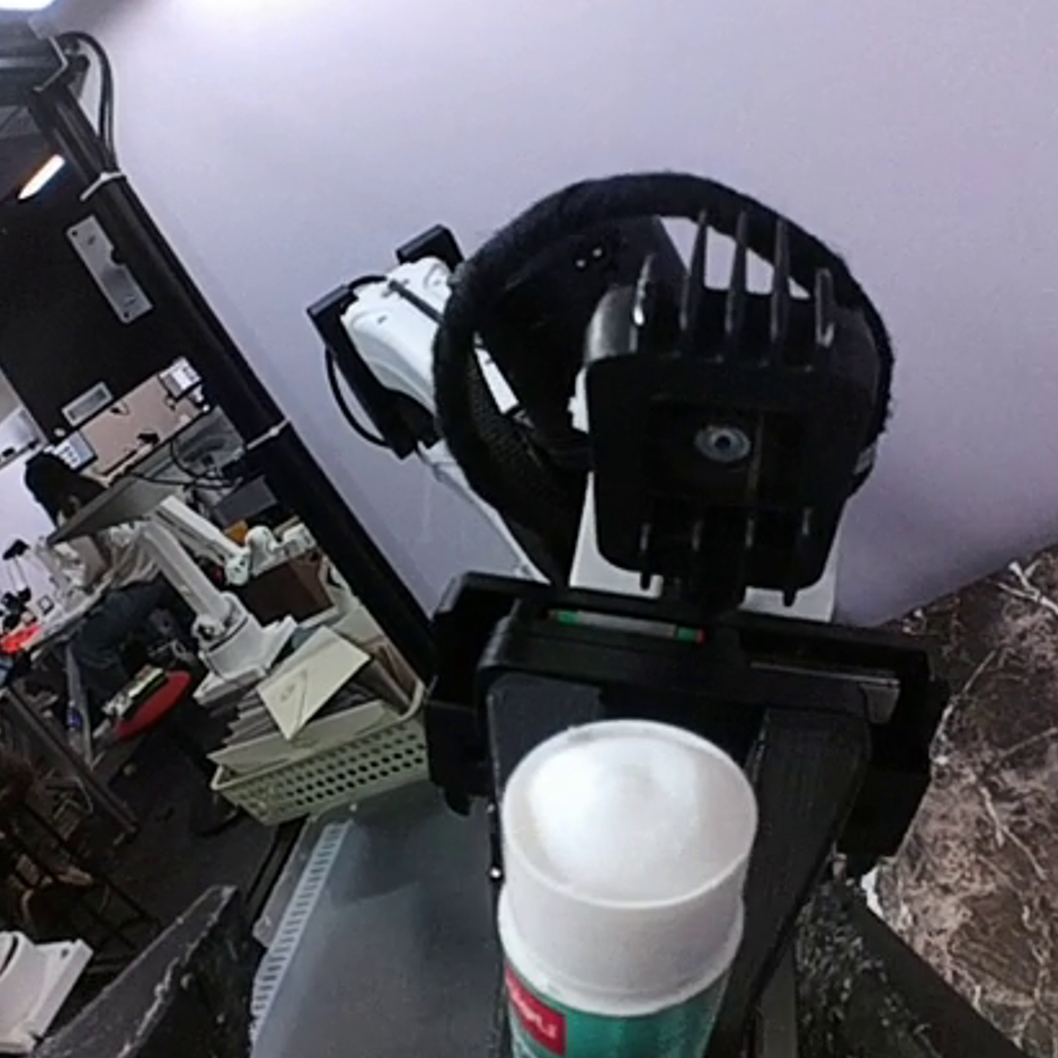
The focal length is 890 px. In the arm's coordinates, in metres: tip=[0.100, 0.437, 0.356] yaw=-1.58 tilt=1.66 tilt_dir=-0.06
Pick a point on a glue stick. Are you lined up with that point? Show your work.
Glue stick: at (630, 816)
Going straight down, the gripper lands: below the image
Gap right in the image ≈ 0.024 m
Gap up in the image ≈ -0.017 m (measured parallel to the ground, though from here the point appears above the landing spot)
Image right, in the arm's axes = (cos(yaw), sin(yaw)) = (cos(-1.58), sin(-1.58)) = (-0.009, -1.000)
Image up, in the arm's axes = (-sin(yaw), cos(yaw)) = (1.000, -0.009)
Move = gap right * image right + gap up * image up = 0.024 * (-0.009, -1.000) + (-0.017) * (1.000, -0.009) = (-0.017, -0.024) m
Goal = tip + move = (0.100, 0.437) + (-0.017, -0.024) = (0.083, 0.413) m
Distance to move = sqrt((-0.017)^2 + (-0.024)^2) = 0.029 m
Lined up (within 0.02 m)? 0.029 >= 0.02, so no
